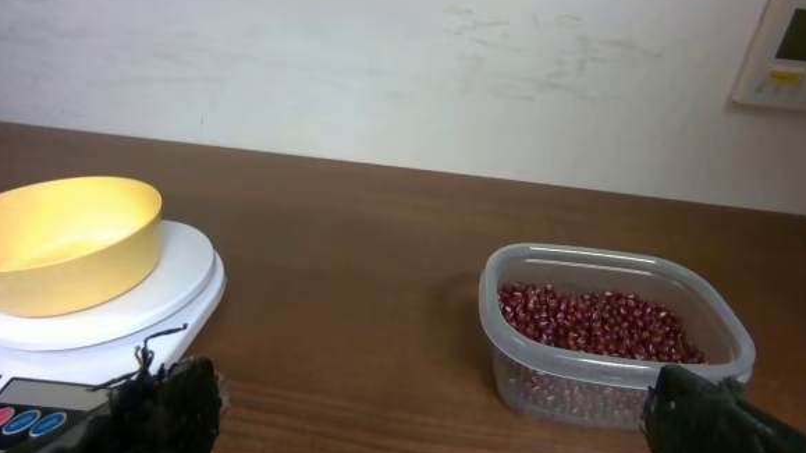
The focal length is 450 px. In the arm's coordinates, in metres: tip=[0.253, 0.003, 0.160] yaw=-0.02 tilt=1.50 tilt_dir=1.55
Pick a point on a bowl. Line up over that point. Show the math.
Bowl: at (57, 237)
Where the gripper would land: below the image
Error right in the image ≈ -0.280 m
Error up in the image ≈ 0.218 m
Image right, in the arm's axes = (cos(yaw), sin(yaw)) = (cos(-0.02), sin(-0.02)) = (1.000, -0.020)
Image up, in the arm's axes = (-sin(yaw), cos(yaw)) = (0.020, 1.000)
Move = error right × image right + error up × image up = -0.280 × (1.000, -0.020) + 0.218 × (0.020, 1.000) = (-0.276, 0.224) m
Goal = tip + move = (0.253, 0.003) + (-0.276, 0.224) = (-0.023, 0.227) m
Length of the move = √((-0.276)² + 0.224²) = 0.355 m
Lined up before moving (within 0.02 m)? 0.355 ≥ 0.02, so no
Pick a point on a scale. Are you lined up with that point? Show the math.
Scale: at (73, 349)
Where the gripper would land: below the image
Error right in the image ≈ -0.214 m
Error up in the image ≈ 0.133 m
Image right, in the arm's axes = (cos(yaw), sin(yaw)) = (cos(-0.02), sin(-0.02)) = (1.000, -0.020)
Image up, in the arm's axes = (-sin(yaw), cos(yaw)) = (0.020, 1.000)
Move = error right × image right + error up × image up = -0.214 × (1.000, -0.020) + 0.133 × (0.020, 1.000) = (-0.211, 0.137) m
Goal = tip + move = (0.253, 0.003) + (-0.211, 0.137) = (0.042, 0.140) m
Length of the move = √((-0.211)² + 0.137²) = 0.252 m
Lined up (within 0.02 m)? 0.252 ≥ 0.02, so no
